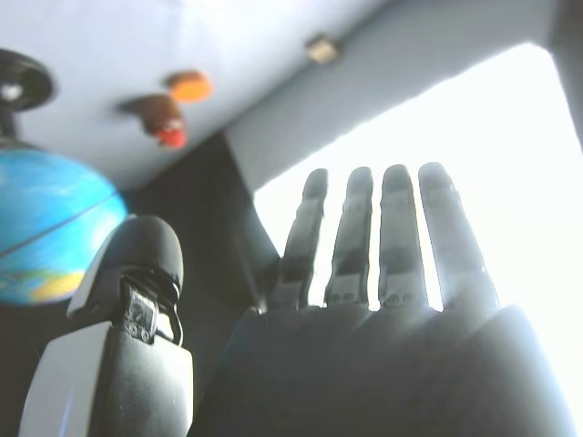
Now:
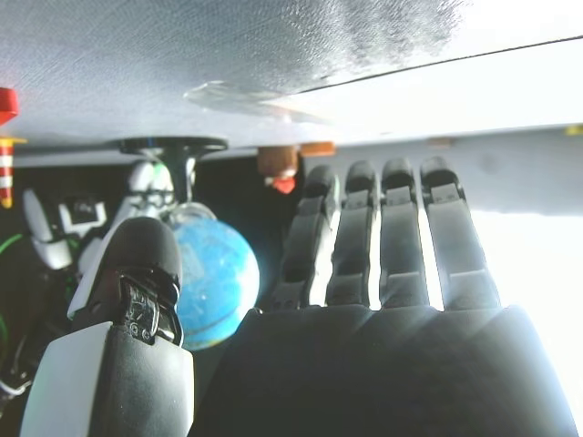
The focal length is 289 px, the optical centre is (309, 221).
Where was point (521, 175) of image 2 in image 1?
[414, 44]
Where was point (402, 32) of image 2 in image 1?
out of view
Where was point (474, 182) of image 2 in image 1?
[376, 77]
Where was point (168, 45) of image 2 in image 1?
out of view
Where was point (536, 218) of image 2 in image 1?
[451, 83]
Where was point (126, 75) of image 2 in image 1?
out of view
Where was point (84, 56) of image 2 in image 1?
out of view
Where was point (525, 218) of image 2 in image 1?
[440, 90]
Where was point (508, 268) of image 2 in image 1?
[451, 153]
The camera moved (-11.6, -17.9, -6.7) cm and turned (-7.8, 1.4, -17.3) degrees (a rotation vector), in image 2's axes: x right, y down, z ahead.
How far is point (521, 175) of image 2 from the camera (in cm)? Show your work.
In image 1: (414, 44)
Lens distortion: too large to triangulate
Depth by eye ≈ 44.2 cm
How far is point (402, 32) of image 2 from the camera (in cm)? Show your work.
In image 1: out of view, so can't triangulate
Depth by eye ≈ 7.1 cm
